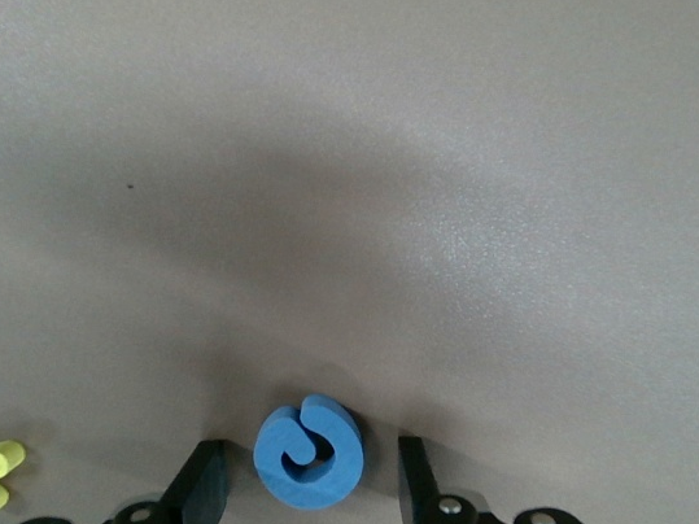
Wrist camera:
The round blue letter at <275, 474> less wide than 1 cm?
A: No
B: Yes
A: No
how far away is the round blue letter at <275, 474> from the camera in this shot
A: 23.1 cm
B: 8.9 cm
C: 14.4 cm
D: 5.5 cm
C: 14.4 cm
